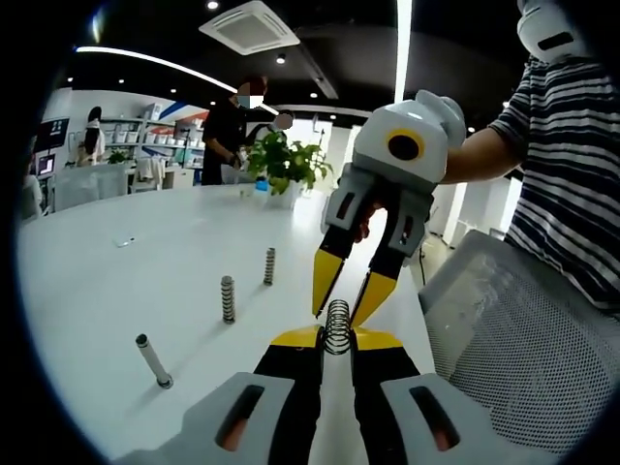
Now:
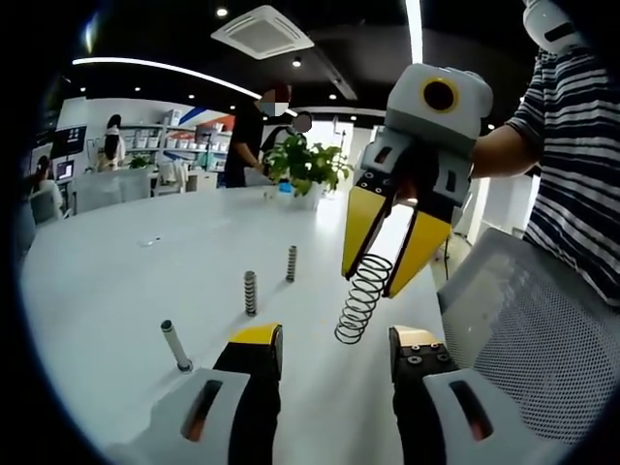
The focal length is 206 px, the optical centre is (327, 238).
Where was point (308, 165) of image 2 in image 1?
[286, 163]
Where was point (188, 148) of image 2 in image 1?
[166, 144]
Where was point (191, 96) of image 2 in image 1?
[173, 90]
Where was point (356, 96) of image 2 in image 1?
[337, 95]
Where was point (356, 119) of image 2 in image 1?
[336, 118]
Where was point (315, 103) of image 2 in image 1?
[296, 101]
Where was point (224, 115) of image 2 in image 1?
[204, 111]
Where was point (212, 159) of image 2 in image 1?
[190, 155]
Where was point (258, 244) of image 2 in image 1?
[234, 245]
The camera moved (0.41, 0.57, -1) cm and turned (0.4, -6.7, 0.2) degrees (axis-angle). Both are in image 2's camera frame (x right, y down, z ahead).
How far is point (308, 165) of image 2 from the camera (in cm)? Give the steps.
In image 1: (286, 163)
Lens distortion: small
Without the rotation = (286, 163) rotated by (-0.4, 6.7, -0.2) degrees = (310, 166)
Parallax in x = 310 − 308 = 2 px, too small to triangulate
Depth ≈ 81.0 cm
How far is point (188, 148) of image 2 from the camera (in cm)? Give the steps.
In image 1: (166, 144)
Lens distortion: too large to triangulate
Depth ≈ 349.9 cm
